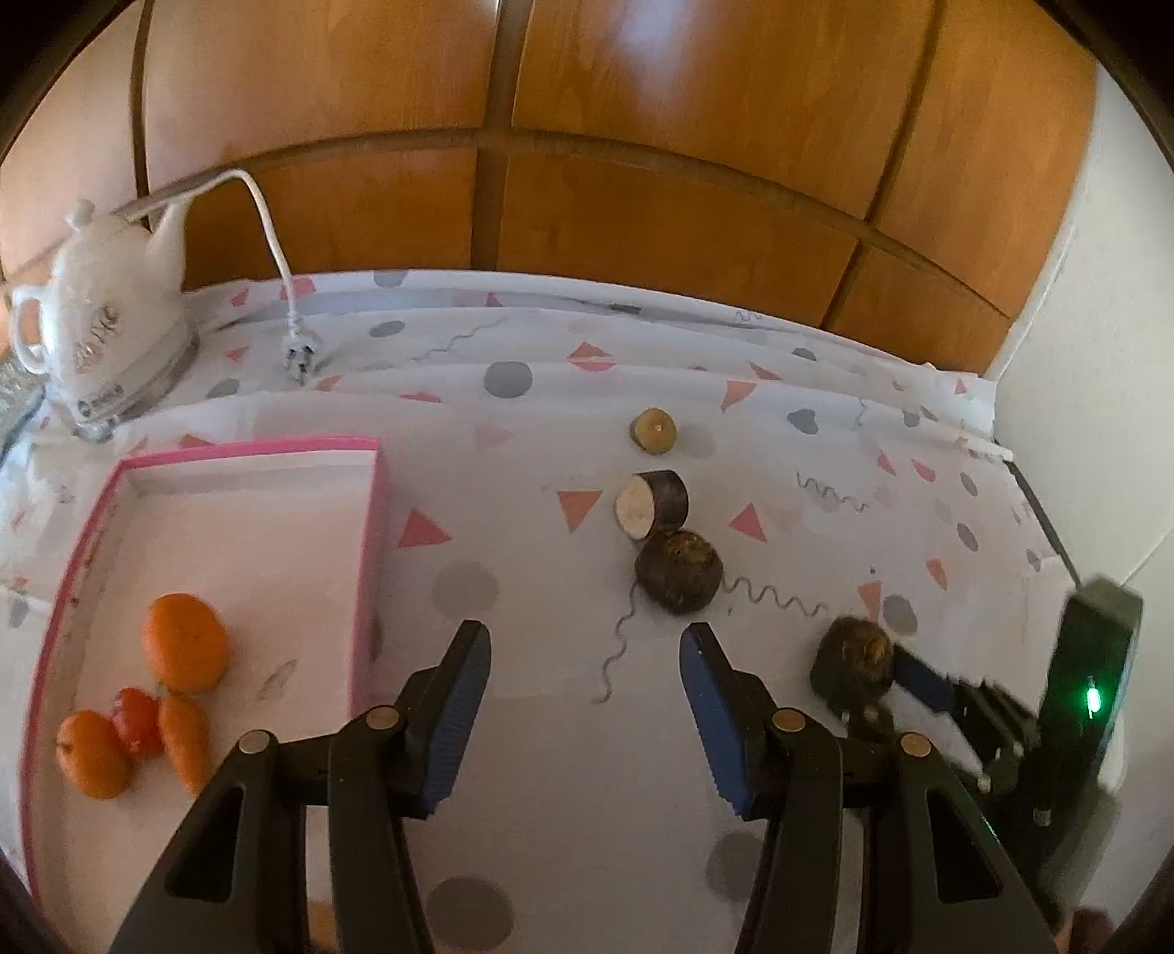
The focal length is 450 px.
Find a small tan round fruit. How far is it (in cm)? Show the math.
Location: (654, 432)
Edge pixels: (638, 415), (671, 448)
Size in pixels = √((671 - 638)² + (448 - 415)²) = 47 px
Physical size ≈ 2.8 cm
Distance = focal length · physical size / size in pixels = 450 · 2.8 / 47 = 26.8 cm
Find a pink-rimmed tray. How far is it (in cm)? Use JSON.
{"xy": [271, 531], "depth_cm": 18.3}
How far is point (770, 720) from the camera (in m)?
0.075
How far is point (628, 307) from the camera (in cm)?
38.8
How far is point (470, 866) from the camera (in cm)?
11.7
